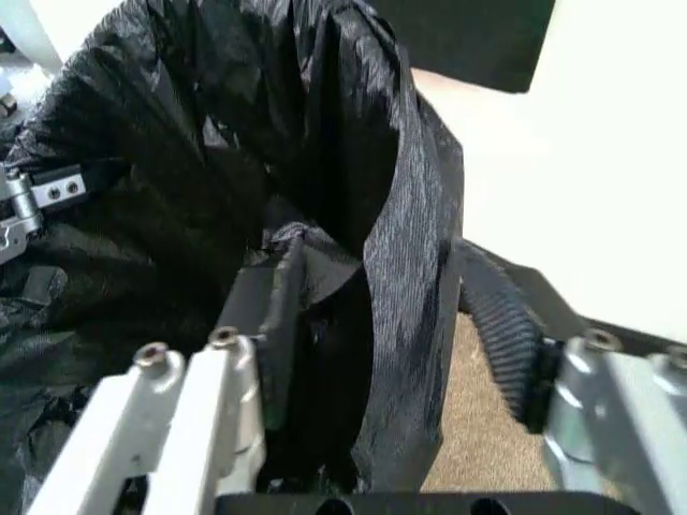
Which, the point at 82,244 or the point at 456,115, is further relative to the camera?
the point at 456,115

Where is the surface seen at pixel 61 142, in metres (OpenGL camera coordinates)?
(-0.164, 0.051, -0.202)

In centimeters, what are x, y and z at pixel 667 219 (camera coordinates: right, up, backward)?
(40.2, 3.5, -41.8)

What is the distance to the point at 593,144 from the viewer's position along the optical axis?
0.396 m

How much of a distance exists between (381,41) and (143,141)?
15.9cm

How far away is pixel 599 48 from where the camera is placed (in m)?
0.342

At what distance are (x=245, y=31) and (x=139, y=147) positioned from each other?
0.298 feet

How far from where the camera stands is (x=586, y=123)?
38.7 centimetres

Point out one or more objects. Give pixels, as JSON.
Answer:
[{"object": "bag", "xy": [397, 267]}]

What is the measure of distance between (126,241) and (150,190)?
0.031 metres

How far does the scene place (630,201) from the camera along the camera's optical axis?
0.420 metres

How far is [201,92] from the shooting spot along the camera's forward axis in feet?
0.692

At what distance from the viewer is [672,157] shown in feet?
1.235

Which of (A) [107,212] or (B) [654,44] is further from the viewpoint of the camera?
(B) [654,44]

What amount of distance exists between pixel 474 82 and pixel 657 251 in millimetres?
320

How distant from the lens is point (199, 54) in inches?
7.89

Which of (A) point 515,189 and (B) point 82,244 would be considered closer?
(B) point 82,244

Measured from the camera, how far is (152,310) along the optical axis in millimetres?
238
